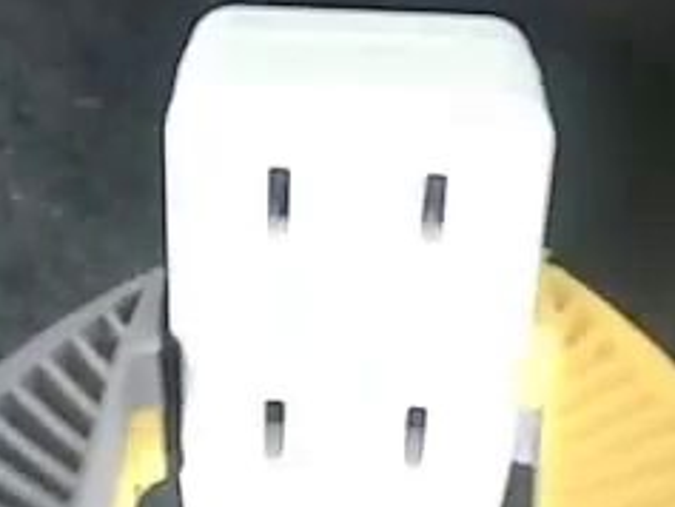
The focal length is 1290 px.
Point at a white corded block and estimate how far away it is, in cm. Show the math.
Location: (360, 158)
Opposite edges: (168, 295), (530, 308)
Span in the image = sqrt((530 - 168)^2 + (308 - 295)^2) = 362 px
True span ≈ 2.8 cm
Depth = focal length * true span / span in the image = 1290 * 2.8 / 362 = 10.0 cm
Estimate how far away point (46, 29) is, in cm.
12.1
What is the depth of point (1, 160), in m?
0.13
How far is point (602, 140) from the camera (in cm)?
12.2
